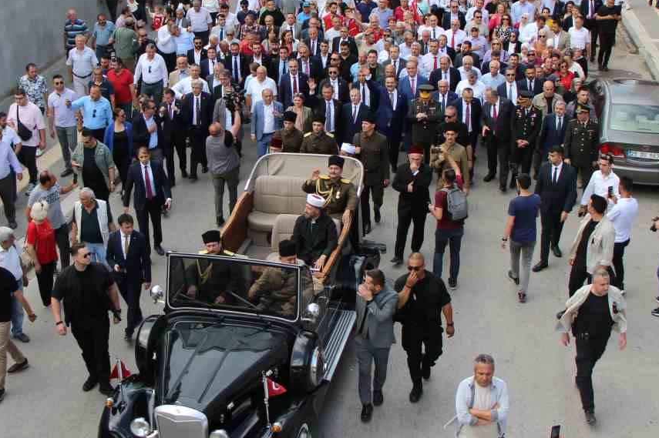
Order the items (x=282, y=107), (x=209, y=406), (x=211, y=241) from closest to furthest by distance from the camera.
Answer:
(x=209, y=406)
(x=211, y=241)
(x=282, y=107)

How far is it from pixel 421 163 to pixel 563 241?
2.56 metres

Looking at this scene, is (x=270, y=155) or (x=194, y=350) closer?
(x=194, y=350)

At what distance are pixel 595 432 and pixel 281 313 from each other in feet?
9.57

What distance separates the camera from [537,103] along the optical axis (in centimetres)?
1363

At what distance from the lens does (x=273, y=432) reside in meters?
7.44

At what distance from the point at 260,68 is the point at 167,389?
759 centimetres

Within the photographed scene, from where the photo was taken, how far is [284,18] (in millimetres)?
18139

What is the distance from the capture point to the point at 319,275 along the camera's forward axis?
9.26 metres

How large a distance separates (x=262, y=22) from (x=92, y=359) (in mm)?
9924

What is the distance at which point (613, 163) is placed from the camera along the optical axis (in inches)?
526

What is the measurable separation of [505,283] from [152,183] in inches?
170

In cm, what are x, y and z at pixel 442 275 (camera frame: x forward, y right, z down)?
(1147, 131, 65)

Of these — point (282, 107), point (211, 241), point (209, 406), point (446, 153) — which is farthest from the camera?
point (282, 107)

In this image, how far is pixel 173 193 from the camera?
14244 millimetres

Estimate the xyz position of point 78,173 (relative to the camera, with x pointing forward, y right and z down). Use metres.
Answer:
(14.26, -3.73, -0.67)

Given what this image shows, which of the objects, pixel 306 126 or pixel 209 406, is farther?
pixel 306 126

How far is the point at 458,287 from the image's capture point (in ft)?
37.1

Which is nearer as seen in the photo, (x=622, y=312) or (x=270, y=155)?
(x=622, y=312)

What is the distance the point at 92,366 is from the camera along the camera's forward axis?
9.28m

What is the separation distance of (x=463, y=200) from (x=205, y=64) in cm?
634

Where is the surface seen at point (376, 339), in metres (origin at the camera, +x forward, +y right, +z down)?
(8.49, 0.40, 1.03)

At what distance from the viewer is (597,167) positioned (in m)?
11.2
